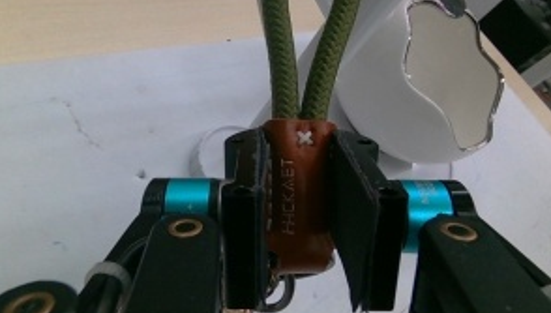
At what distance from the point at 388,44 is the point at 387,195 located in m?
0.205

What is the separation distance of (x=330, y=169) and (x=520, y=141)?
477mm

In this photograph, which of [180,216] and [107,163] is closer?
[180,216]

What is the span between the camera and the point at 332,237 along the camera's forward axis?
0.094 metres

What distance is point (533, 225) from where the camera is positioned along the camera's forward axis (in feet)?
1.327

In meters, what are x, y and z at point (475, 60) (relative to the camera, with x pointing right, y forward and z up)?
(0.162, 0.335, 0.078)

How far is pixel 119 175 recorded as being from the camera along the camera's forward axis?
23.0cm

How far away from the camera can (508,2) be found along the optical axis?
188.2cm

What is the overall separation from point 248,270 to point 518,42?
2.185 metres

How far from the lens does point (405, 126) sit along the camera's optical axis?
27.3cm

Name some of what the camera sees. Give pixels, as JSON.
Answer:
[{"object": "olive-green cord-loop key ring", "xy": [297, 203]}]

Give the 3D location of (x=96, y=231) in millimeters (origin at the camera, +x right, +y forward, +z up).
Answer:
(-93, 209, -39)

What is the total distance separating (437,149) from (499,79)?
10.0 cm

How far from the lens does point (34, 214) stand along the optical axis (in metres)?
0.198

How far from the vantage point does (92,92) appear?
0.249 meters

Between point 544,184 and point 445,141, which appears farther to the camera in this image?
point 544,184

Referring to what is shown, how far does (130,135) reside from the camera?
0.246 m

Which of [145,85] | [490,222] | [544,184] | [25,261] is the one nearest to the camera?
[25,261]
